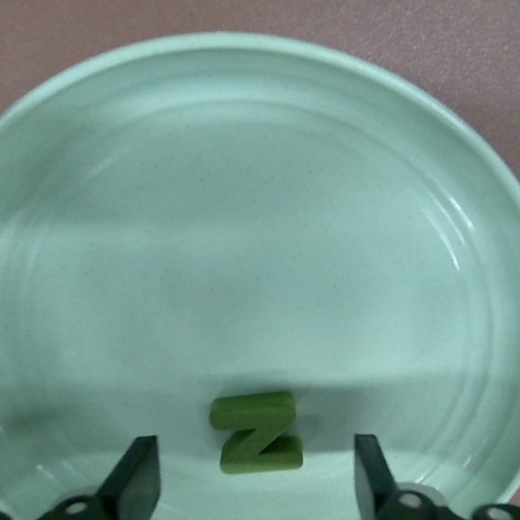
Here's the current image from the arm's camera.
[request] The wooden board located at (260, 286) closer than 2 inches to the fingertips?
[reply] No wooden board in view, so I can't say.
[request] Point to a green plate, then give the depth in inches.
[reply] (260, 212), 5.7 inches
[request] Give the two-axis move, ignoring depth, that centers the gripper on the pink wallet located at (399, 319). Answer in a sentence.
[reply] The camera can't see the pink wallet from here.
